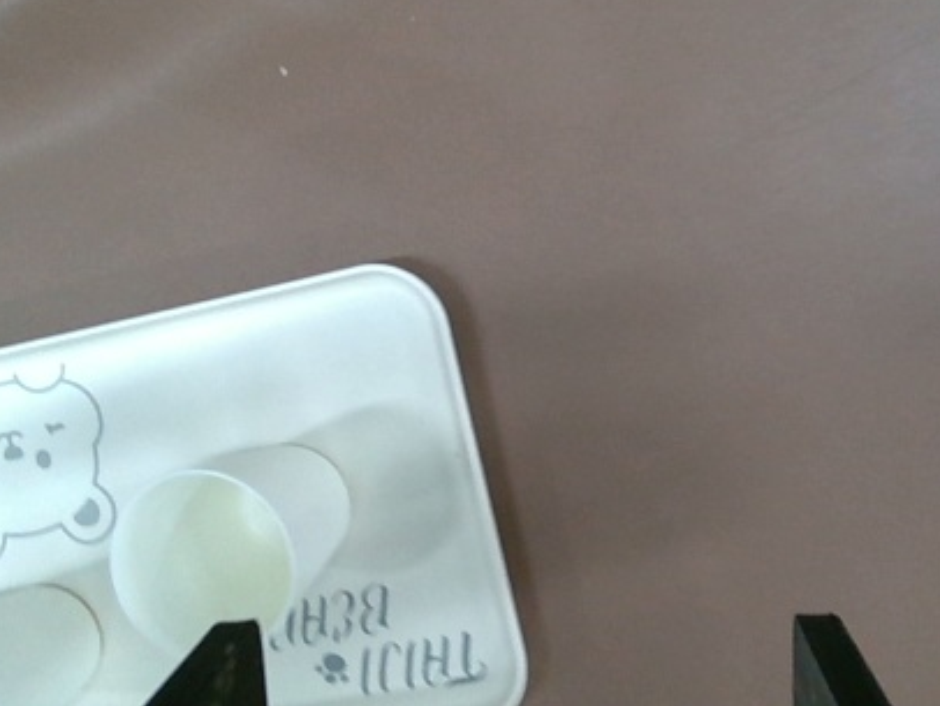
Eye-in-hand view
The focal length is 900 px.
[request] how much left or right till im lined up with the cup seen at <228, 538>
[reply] left 0.139 meters
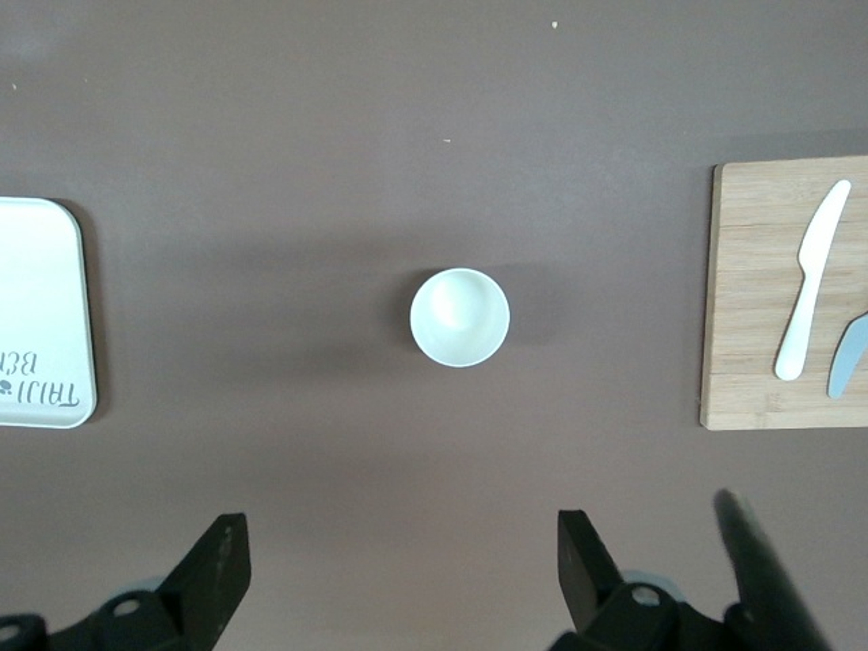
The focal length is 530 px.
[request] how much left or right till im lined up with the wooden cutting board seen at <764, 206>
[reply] right 0.290 meters
